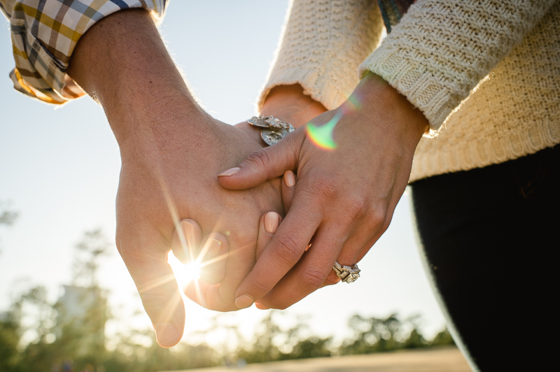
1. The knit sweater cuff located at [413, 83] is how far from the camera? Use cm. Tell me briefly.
The knit sweater cuff located at [413, 83] is at a depth of 28.9 cm.
